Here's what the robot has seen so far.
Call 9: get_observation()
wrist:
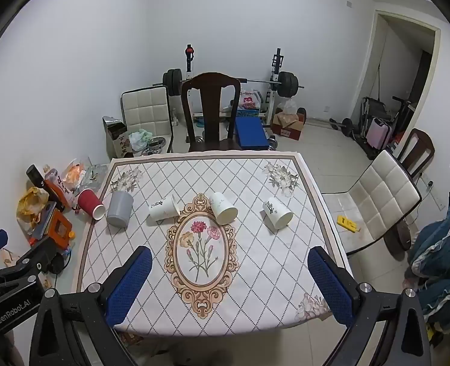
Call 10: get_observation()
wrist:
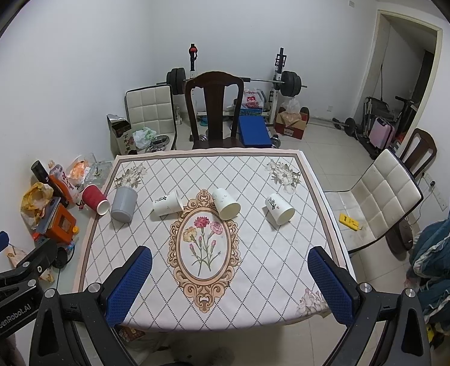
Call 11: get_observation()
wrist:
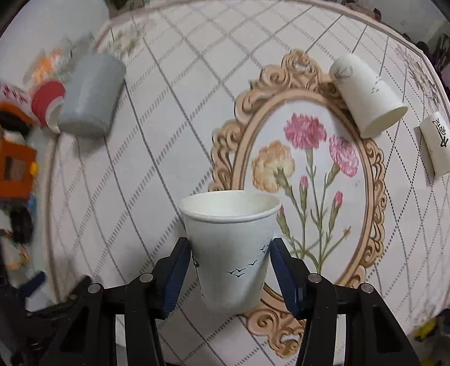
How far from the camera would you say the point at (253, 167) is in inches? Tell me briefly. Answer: 7.2in from the camera.
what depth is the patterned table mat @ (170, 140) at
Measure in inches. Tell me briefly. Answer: Estimated at 7.8in.
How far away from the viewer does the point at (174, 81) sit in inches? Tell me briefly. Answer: 8.3in, roughly.
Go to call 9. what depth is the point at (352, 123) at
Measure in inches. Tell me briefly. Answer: Close to 90.4in.
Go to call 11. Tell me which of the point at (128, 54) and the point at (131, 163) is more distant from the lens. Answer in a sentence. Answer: That would be the point at (128, 54).
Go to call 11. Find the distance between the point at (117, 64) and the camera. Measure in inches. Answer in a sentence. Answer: I'd say 7.0in.
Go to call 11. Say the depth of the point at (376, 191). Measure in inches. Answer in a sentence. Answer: It's 6.4in away.
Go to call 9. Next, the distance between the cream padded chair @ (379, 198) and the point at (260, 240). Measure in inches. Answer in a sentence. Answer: They're about 32.7in apart.
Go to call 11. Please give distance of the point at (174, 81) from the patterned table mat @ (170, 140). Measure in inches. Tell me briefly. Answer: Around 3.4in.
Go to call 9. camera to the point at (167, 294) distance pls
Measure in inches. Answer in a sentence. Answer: The depth is 16.2in.
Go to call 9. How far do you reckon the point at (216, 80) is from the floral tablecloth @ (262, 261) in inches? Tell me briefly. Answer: About 45.0in, straight-line.
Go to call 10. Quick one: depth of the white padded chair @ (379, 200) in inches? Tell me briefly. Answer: Around 31.6in.
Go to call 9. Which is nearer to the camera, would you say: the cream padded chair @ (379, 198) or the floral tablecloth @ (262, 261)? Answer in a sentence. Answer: The nearer one is the floral tablecloth.
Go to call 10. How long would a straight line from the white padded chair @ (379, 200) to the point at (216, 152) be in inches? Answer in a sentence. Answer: It's about 37.8in.
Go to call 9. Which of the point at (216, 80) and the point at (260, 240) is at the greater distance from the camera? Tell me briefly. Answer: the point at (216, 80)
